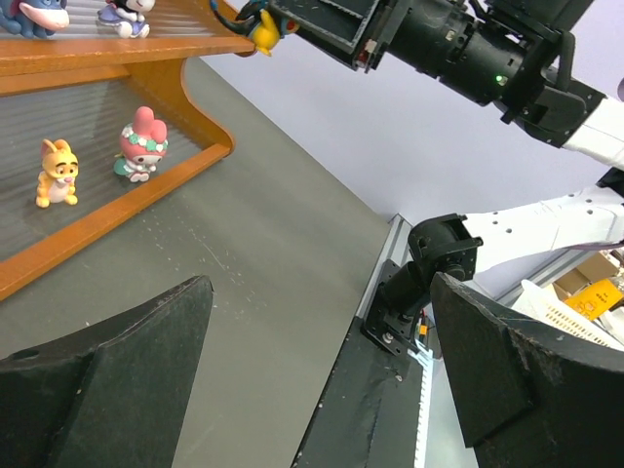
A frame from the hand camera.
Say whether the arm needs to shift left or right to align with the pink-red toy.
Answer:
left
